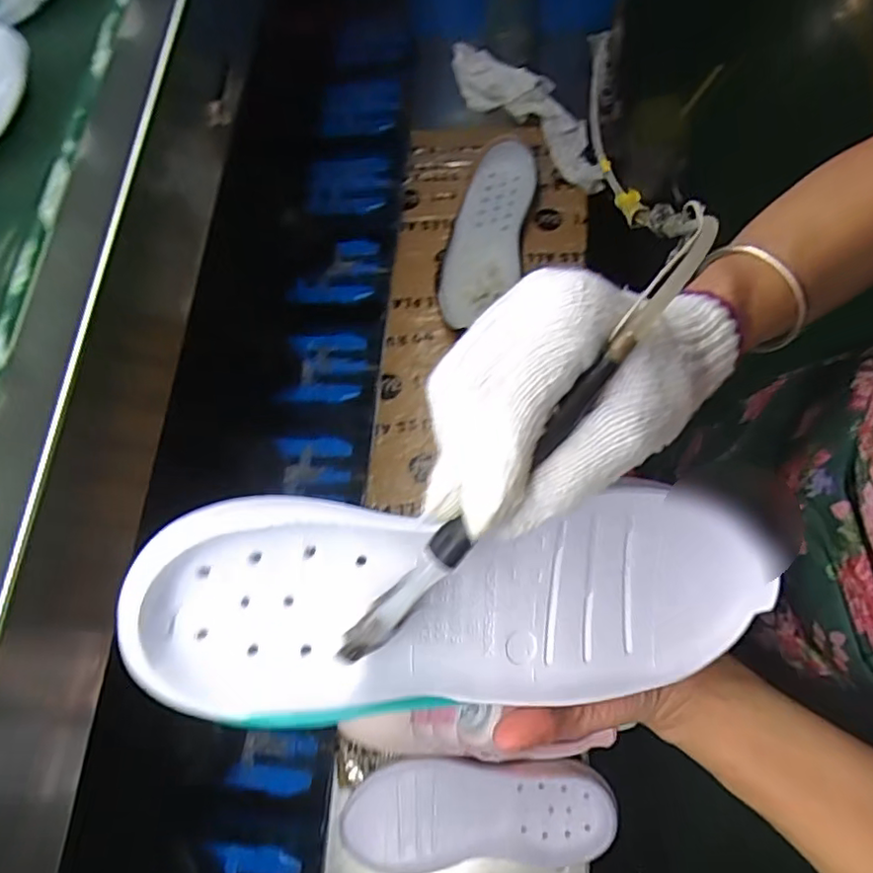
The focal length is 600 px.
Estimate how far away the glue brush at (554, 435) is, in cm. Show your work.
Edges: (709, 215), (361, 658)
True size across the line of sight ≈ 21.7 cm
Apparent size = √((709 − 361)² + (658 − 215)²) = 563 px
Depth = focal length × true size ÷ apparent size = 600 × 21.7 ÷ 563 = 23.1 cm
